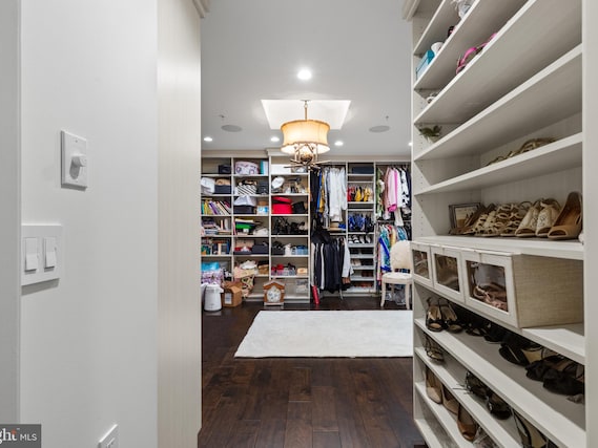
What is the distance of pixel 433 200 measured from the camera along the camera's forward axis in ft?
5.13

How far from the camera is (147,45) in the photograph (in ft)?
3.00

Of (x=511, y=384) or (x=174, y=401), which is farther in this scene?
(x=174, y=401)

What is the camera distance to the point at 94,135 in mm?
690

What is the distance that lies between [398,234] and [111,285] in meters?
4.47

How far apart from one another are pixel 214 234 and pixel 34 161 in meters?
4.29

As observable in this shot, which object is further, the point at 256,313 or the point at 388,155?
the point at 388,155

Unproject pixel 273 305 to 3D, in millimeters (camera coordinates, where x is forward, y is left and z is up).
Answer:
(4364, 384, -1265)

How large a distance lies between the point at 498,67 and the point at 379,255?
154 inches

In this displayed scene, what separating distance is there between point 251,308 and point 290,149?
242 cm

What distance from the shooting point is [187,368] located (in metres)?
1.30

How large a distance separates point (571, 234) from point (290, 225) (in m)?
4.02

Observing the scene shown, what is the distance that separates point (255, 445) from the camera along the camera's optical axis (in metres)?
1.52

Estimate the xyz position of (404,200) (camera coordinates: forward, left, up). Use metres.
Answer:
(4.59, -1.72, 0.38)

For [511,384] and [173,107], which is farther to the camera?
[173,107]

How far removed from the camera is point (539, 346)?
1.03 m

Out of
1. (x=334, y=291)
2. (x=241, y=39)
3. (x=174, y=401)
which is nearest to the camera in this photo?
(x=174, y=401)

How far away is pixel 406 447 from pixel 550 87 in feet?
5.67

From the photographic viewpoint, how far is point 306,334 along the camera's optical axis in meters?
3.09

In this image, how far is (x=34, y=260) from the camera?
0.52 meters

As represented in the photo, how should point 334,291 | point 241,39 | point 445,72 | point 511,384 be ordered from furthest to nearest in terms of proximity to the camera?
point 334,291
point 241,39
point 445,72
point 511,384

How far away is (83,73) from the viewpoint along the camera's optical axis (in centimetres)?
65

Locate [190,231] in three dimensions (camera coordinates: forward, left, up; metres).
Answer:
(1.36, 0.52, -0.04)
